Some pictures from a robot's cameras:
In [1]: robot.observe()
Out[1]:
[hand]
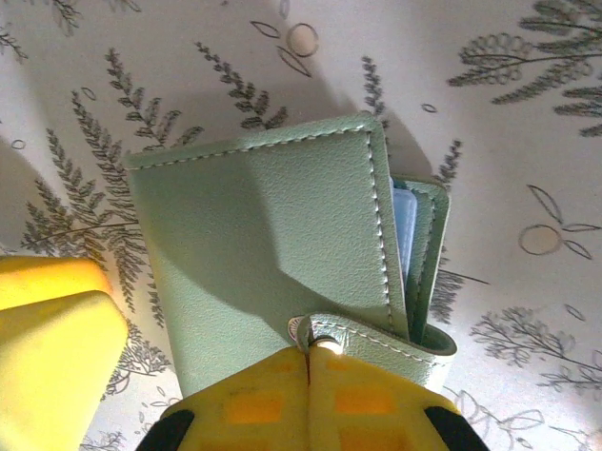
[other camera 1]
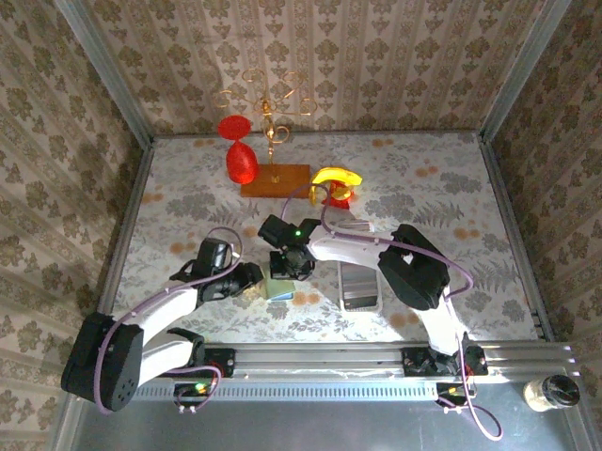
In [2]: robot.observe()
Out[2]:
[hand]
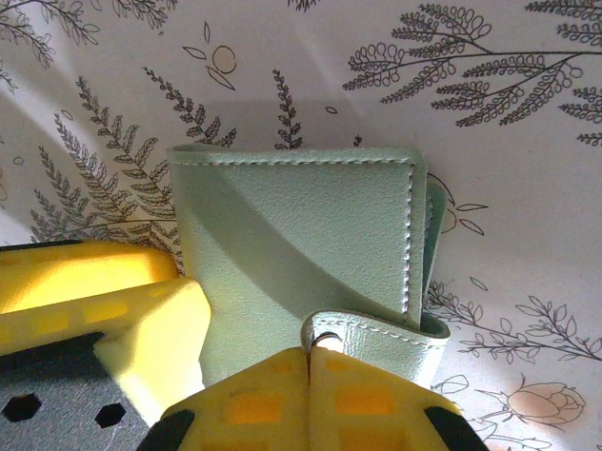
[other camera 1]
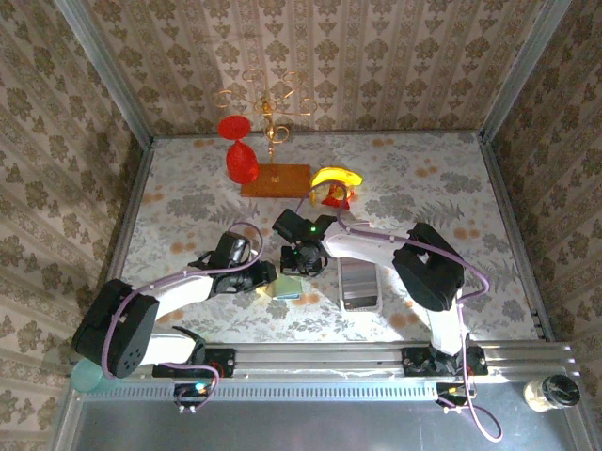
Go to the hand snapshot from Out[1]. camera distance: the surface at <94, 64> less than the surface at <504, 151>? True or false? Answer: False.
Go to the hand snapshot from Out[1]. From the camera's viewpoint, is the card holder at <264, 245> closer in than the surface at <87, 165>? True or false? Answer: True.
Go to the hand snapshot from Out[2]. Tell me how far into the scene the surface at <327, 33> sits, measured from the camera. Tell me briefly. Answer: The surface at <327, 33> is at a depth of 9.1 cm.
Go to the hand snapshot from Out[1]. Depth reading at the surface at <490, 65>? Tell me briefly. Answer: The surface at <490, 65> sits 7.8 cm from the camera.
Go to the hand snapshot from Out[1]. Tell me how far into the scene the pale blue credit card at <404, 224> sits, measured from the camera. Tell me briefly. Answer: The pale blue credit card at <404, 224> is at a depth of 8.5 cm.
